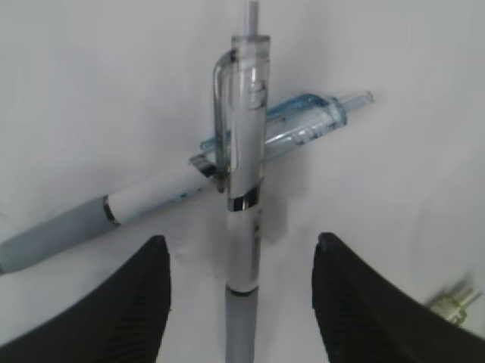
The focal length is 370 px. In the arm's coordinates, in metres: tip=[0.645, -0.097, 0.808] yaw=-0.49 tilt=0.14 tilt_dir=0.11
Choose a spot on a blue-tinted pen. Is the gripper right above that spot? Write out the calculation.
Blue-tinted pen: at (287, 133)
Going straight down, the gripper lands at: (239, 240)
Error right in the picture ≈ 0.018 m
Error up in the picture ≈ 0.032 m
Picture right, in the arm's axes = (cos(yaw), sin(yaw)) = (cos(-0.49), sin(-0.49)) = (0.882, -0.471)
Picture up, in the arm's axes = (-sin(yaw), cos(yaw)) = (0.471, 0.882)
Move = error right · picture right + error up · picture up = 0.018 · (0.882, -0.471) + 0.032 · (0.471, 0.882) = (0.031, 0.020) m
Target = tip + move = (0.645, -0.097) + (0.031, 0.020) = (0.676, -0.077) m
Length of the move = √(0.031² + 0.020²) = 0.037 m
Lined up (within 0.02 m)? 0.037 ≥ 0.02, so no
